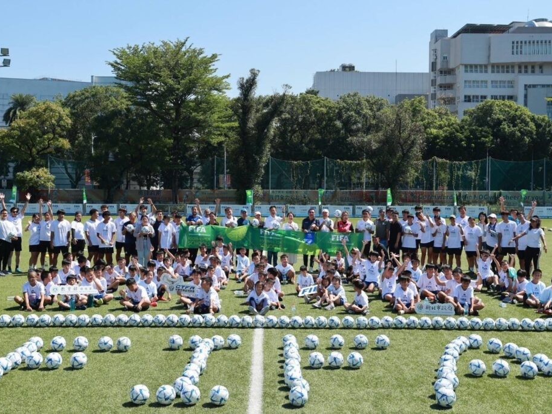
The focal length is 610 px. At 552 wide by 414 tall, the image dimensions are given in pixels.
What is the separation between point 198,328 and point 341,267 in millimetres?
6768

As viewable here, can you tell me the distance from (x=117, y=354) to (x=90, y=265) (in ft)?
27.4

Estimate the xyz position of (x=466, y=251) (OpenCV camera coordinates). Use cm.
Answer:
(589, 139, 1899)

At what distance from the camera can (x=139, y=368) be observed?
988 centimetres

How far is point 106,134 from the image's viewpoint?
58.9m

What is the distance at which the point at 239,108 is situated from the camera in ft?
182

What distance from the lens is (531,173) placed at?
5501 cm

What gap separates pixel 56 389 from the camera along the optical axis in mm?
8858

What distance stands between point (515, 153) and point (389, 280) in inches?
2261

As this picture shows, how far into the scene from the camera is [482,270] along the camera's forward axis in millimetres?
17081

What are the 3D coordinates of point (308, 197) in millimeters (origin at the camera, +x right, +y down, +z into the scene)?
(2840, -789, 53251)

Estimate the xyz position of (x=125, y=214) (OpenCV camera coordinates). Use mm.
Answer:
(-4699, 226, 19107)

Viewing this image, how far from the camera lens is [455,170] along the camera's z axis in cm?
5388

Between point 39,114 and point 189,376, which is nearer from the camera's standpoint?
point 189,376

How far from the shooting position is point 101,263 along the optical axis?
17.0 metres

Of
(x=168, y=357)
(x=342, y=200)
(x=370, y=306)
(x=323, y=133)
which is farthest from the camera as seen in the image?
(x=323, y=133)

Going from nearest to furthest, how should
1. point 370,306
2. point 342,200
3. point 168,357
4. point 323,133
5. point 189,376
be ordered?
point 189,376
point 168,357
point 370,306
point 342,200
point 323,133

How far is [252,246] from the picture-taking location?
2016cm

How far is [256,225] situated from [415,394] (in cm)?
1186

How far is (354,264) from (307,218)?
3.14 meters

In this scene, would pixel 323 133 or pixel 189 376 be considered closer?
pixel 189 376

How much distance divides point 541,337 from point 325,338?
4220 mm

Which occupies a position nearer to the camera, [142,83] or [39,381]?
[39,381]
